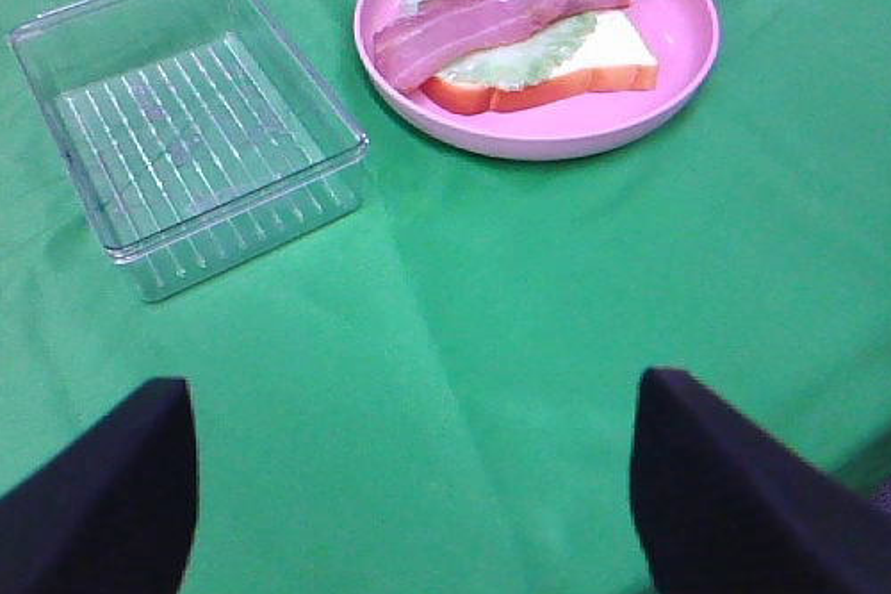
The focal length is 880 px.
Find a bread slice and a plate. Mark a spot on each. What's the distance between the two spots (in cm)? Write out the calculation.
Bread slice: pixel (613, 59), depth: about 50.0 cm
Plate: pixel (672, 11), depth: about 53.6 cm
Difference in the image plane: about 5.6 cm
Depth difference = 53.6 - 50.0 = 3.6 cm
Total distance = sqrt(difference in the image plane^2 + depth difference^2) = sqrt(5.6^2 + 3.6^2) = 6.7 cm
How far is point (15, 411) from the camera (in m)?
0.394
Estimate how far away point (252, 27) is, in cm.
52.3
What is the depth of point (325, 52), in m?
0.546
